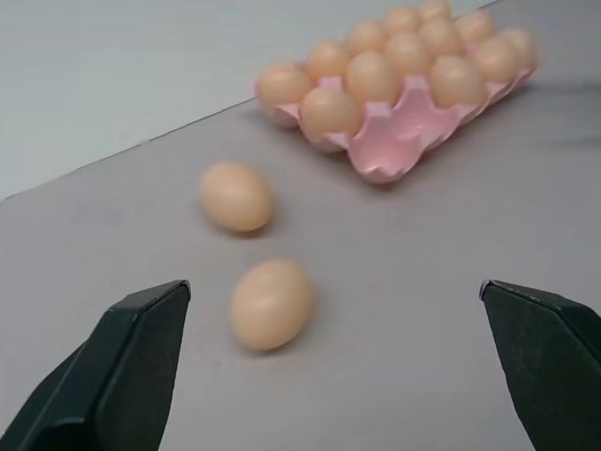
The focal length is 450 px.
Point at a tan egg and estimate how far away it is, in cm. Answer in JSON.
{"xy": [455, 79], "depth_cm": 31.4}
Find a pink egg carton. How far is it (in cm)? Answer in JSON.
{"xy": [392, 138], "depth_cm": 30.9}
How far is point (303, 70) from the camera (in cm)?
33.8
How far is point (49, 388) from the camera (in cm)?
6.3
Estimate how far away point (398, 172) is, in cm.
28.9
